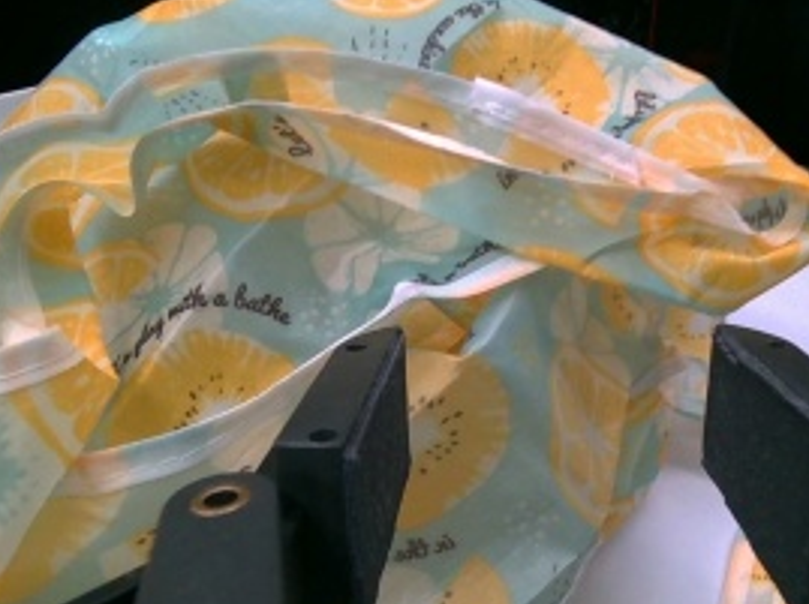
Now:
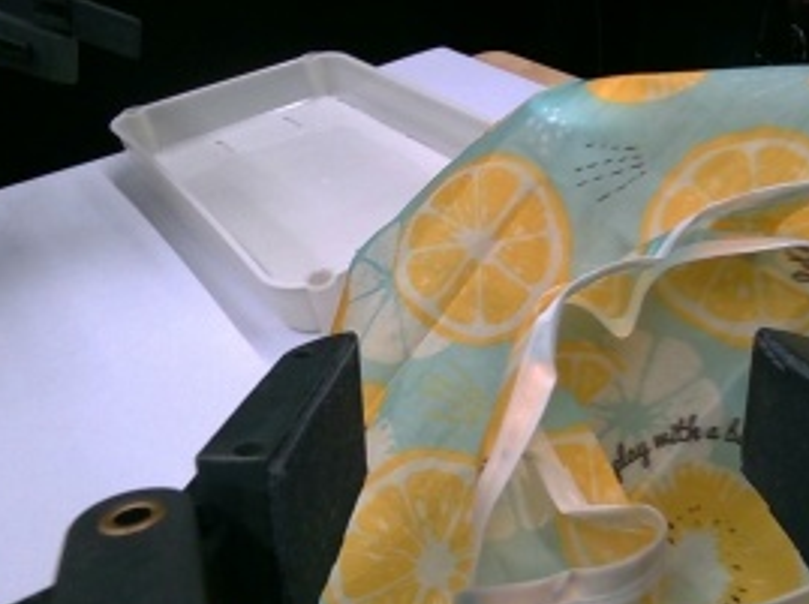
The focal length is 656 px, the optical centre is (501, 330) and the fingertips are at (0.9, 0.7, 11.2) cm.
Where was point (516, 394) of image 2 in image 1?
out of view
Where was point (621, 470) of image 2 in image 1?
[140, 346]
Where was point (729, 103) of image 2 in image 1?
[253, 18]
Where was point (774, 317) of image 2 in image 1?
[278, 192]
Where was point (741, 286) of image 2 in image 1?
[255, 170]
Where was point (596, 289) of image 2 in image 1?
[99, 169]
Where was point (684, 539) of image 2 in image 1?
[207, 408]
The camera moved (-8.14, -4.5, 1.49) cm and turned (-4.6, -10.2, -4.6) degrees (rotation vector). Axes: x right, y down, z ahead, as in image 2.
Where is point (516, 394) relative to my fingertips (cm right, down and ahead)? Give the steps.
Match in image 1: out of view, so can't triangulate
Estimated depth ~ 12.6 cm
Right of the camera = (x - centre x) * depth / focal length = (516 - 501) * 12.6 / 656 = 0.3 cm
Down from the camera = (y - centre y) * depth / focal length = (394 - 330) * 12.6 / 656 = 1.2 cm
From the fingertips = (right, down, depth) - fingertips = (0.3, 1.2, 12.6) - (0.9, 0.7, 11.2) = (-0.6, 0.5, 1.4) cm
Is that point where the fingertips would close? maybe
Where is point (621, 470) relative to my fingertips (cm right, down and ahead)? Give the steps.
Match in image 1: (140, 346)
Lens distortion: small
Without the rotation = (140, 346) rotated by (4.6, 10.2, 4.6) degrees = (281, 272)
Disparity in x = 281 - 621 = -340 px
Pixels from centre = 281 - 501 = -220 px
Depth = (focal length * move right - pixels from centre * move ahead) / disparity = (656 * (-8.14) - (-220) * 1.49) / (-340) = (-5339.84 - (-327.8)) / (-340) = -5012.04 / (-340) = 14.7 cm
Right of the camera = (x - centre x) * depth / focal length = (621 - 501) * 14.7 / 656 = 2.7 cm
Down from the camera = (y - centre y) * depth / focal length = (470 - 330) * 14.7 / 656 = 3.1 cm
From the fingertips = (right, down, depth) - fingertips = (2.7, 3.1, 14.7) - (0.9, 0.7, 11.2) = (1.8, 2.4, 3.5) cm
Is that point where the fingertips would close? no
